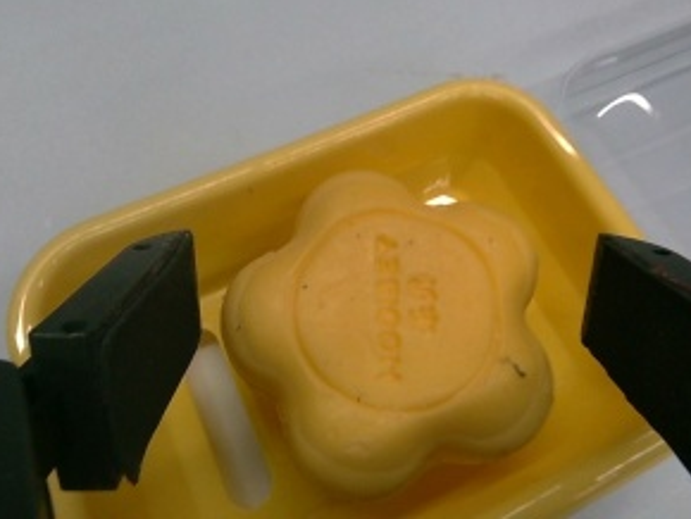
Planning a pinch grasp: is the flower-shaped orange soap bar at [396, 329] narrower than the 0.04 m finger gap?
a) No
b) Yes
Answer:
a) No
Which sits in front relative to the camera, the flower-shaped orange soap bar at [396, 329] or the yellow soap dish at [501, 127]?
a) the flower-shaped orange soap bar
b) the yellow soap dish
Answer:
a) the flower-shaped orange soap bar
